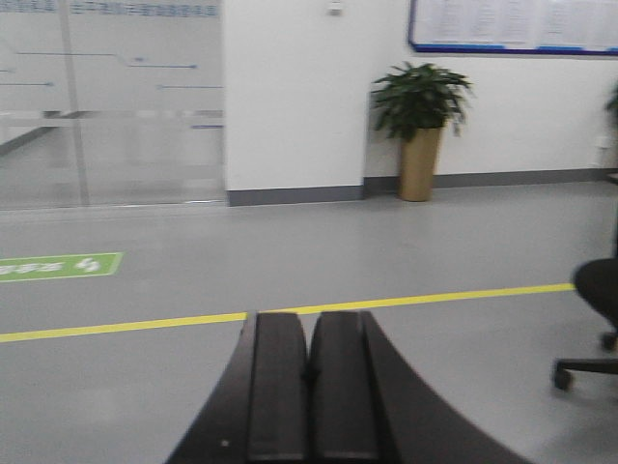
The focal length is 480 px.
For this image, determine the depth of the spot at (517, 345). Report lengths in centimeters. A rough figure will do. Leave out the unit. 171
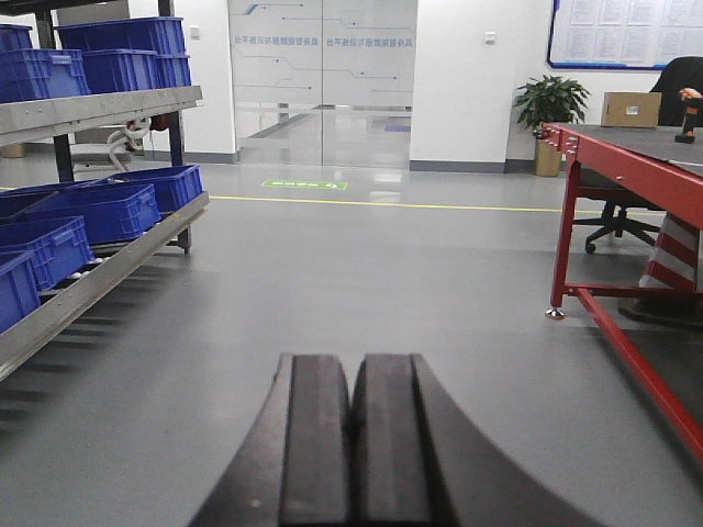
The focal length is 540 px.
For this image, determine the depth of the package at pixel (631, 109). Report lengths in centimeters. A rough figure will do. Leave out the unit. 237
